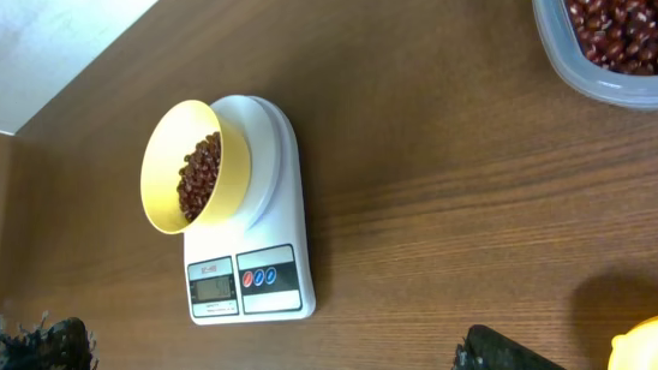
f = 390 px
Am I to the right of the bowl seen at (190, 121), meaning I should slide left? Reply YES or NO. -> YES
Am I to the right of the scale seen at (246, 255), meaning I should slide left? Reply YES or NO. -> YES
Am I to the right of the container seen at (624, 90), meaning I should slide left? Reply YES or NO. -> NO
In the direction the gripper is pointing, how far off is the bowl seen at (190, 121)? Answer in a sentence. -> Counting only the direction the gripper points, the bowl seen at (190, 121) is ahead of the jaw tips by 29.8cm.
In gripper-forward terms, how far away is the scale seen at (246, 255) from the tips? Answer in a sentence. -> Measured along the approach axis, the fingertips are short of the scale seen at (246, 255) by 23.4cm.
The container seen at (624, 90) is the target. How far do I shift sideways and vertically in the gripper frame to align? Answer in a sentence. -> The sideways and vertical offset from the gripper's axis to the container seen at (624, 90) is 14.7cm to the right and 4.5cm up.
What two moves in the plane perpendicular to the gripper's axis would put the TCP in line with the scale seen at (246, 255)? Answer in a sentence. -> The alignment correction needed for the scale seen at (246, 255) in the gripper frame is 3.1cm to the left and 12.6cm down.
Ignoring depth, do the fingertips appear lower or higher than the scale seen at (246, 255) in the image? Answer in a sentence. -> The fingertips are lower in the image.
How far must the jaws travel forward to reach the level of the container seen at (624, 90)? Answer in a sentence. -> To be level with the container seen at (624, 90), the gripper must still advance 9.9cm.
